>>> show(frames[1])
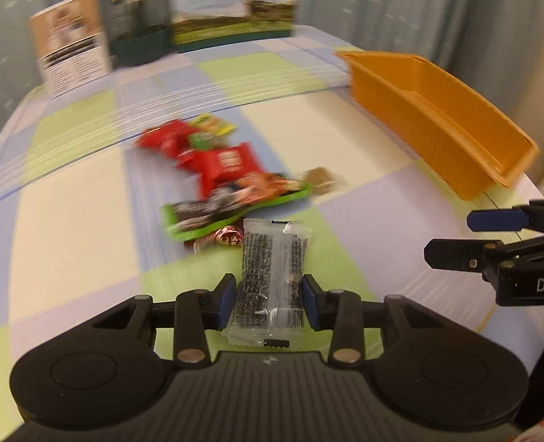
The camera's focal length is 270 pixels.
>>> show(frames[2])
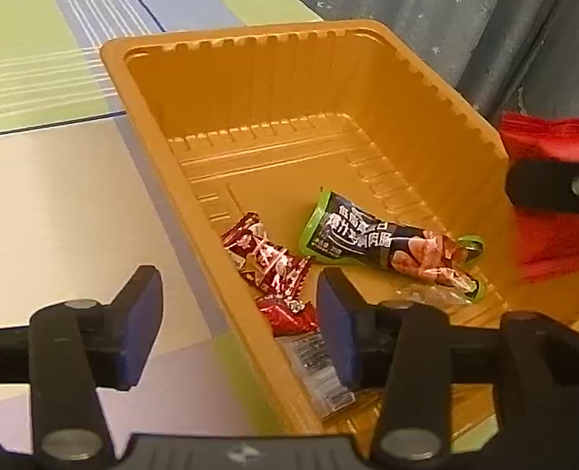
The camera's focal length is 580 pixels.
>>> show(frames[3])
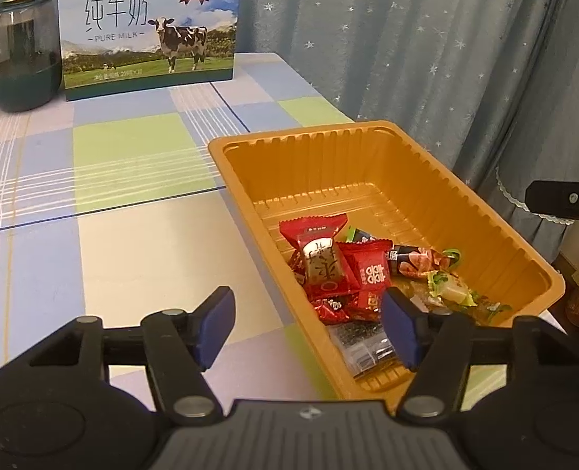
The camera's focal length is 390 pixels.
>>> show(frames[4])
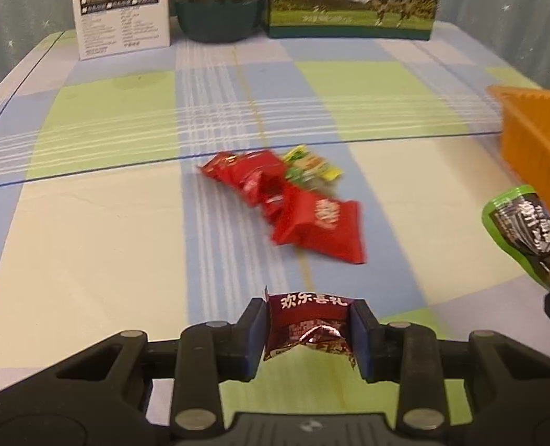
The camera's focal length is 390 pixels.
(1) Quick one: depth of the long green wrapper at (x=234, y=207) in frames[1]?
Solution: The depth is 0.180 m.
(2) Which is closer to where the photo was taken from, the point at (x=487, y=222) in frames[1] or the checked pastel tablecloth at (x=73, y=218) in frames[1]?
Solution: The point at (x=487, y=222) in frames[1], I think.
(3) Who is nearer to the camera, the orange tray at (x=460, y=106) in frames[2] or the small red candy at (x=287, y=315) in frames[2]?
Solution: Going with the small red candy.
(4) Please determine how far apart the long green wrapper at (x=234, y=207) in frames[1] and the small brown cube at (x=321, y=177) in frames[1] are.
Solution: approx 0.091 m
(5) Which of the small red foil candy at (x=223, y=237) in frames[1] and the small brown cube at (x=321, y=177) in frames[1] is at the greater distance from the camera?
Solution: The small brown cube lies farther out.
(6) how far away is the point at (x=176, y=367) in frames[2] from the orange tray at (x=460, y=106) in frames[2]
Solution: That's roughly 0.237 m.
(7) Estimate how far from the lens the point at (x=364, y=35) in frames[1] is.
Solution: Its depth is about 0.862 m.
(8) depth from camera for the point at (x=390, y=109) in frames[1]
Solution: That's 0.276 m.
